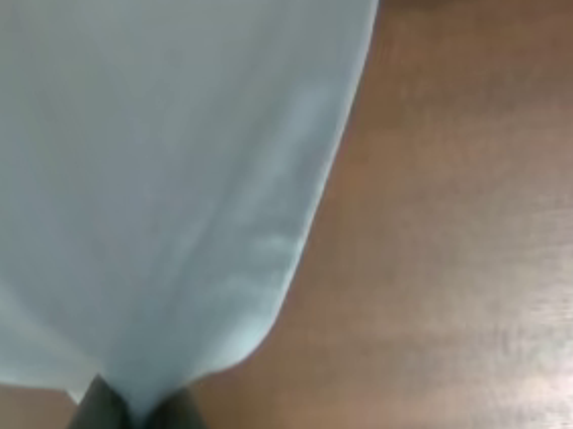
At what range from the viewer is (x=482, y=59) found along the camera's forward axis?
38.5 centimetres

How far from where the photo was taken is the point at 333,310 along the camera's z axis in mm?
415

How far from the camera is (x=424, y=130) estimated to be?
1.290ft

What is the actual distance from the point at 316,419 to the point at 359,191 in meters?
0.146

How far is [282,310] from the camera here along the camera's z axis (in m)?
0.415

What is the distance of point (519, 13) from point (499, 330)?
0.586 ft

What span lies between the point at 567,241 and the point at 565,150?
0.051 metres

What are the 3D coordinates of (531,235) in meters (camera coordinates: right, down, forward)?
(0.132, 0.011, 0.406)

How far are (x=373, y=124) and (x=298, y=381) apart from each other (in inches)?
6.44

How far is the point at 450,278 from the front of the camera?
0.411 m

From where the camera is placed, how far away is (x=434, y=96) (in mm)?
389

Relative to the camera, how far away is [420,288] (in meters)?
0.412

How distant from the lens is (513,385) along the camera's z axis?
42.6cm

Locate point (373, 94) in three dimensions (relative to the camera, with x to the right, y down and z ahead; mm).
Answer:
(47, -69, 388)

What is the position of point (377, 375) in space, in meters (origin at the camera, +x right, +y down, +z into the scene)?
(0.051, 0.096, 0.424)

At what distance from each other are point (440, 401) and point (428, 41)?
21.1 cm

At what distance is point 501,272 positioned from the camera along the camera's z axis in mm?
411

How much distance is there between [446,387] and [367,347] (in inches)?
1.99
